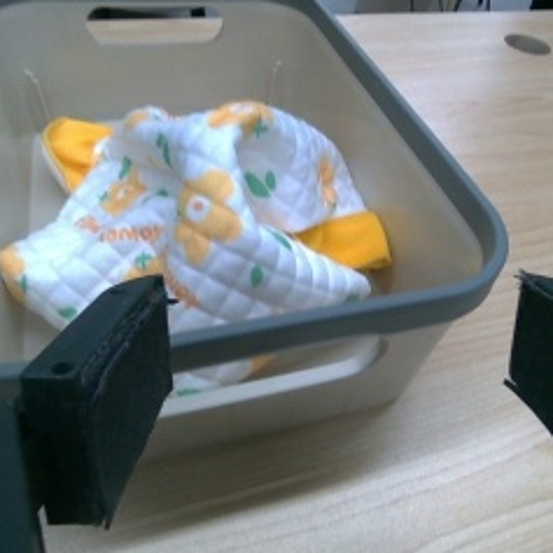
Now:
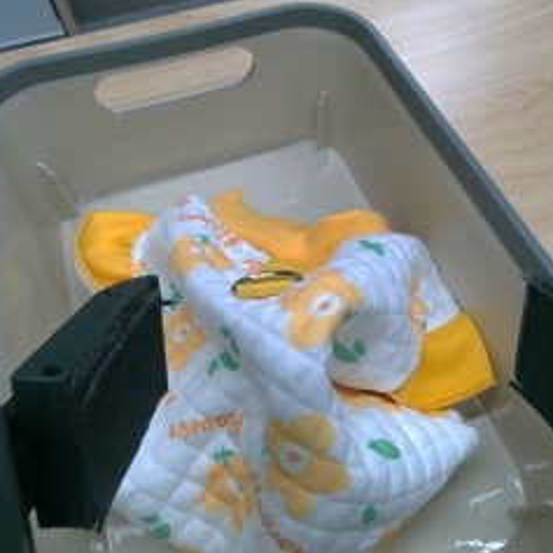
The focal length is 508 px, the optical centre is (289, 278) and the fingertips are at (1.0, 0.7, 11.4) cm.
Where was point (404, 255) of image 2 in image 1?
[320, 140]
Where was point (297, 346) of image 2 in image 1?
[214, 127]
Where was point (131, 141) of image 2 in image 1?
[110, 74]
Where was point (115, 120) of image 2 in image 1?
[99, 52]
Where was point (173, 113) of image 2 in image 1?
[150, 56]
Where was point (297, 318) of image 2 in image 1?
[216, 114]
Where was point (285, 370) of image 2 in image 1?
[202, 142]
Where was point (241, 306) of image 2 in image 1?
[175, 121]
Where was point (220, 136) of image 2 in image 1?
[188, 88]
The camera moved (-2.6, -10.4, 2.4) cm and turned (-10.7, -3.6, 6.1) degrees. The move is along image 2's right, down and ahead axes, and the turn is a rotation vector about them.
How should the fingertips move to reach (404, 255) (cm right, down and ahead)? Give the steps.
In image 1: (320, 140)
Lens distortion: small
Without the rotation = (320, 140) rotated by (10.7, 3.6, -6.1) degrees = (334, 26)
Disparity in y = 26 - 255 = -229 px
Pixels from centre = 26 - 278 = -252 px
Depth = (focal length * move down - pixels from centre * move ahead) / disparity = (508 * (-10.4) - (-252) * 2.4) / (-229) = (-5283.2 - (-604.8)) / (-229) = -4678.4 / (-229) = 20.4 cm
Right of the camera = (x - centre x) * depth / focal length = (404 - 289) * 20.4 / 508 = 4.6 cm
Down from the camera = (y - centre y) * depth / focal length = (255 - 278) * 20.4 / 508 = -0.9 cm
From the fingertips = (right, down, depth) - fingertips = (4.6, -0.9, 20.4) - (1.0, 0.7, 11.4) = (3.6, -1.6, 9.0) cm
If I closed now, would that point be between the fingertips? no
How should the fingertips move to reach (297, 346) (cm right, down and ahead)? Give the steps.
In image 1: (214, 127)
Lens distortion: small
Without the rotation = (214, 127) rotated by (10.7, 3.6, -6.1) degrees = (220, 26)
Disparity in y = 26 - 346 = -320 px
Pixels from centre = 26 - 278 = -252 px
Depth = (focal length * move down - pixels from centre * move ahead) / disparity = (508 * (-10.4) - (-252) * 2.4) / (-320) = (-5283.2 - (-604.8)) / (-320) = -4678.4 / (-320) = 14.6 cm
Right of the camera = (x - centre x) * depth / focal length = (297 - 289) * 14.6 / 508 = 0.2 cm
Down from the camera = (y - centre y) * depth / focal length = (346 - 278) * 14.6 / 508 = 2.0 cm
From the fingertips = (right, down, depth) - fingertips = (0.2, 2.0, 14.6) - (1.0, 0.7, 11.4) = (-0.8, 1.3, 3.2) cm
If I closed now, would that point be between the fingertips? no
